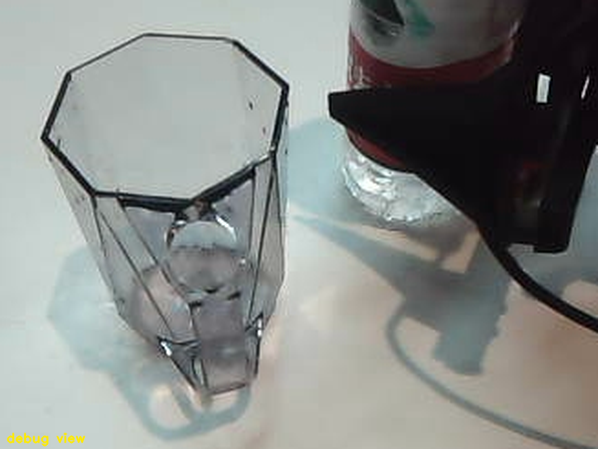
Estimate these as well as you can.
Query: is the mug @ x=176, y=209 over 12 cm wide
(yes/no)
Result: No
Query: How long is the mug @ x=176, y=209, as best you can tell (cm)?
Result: 11.5 cm
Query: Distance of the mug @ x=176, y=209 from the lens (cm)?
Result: 24.5 cm
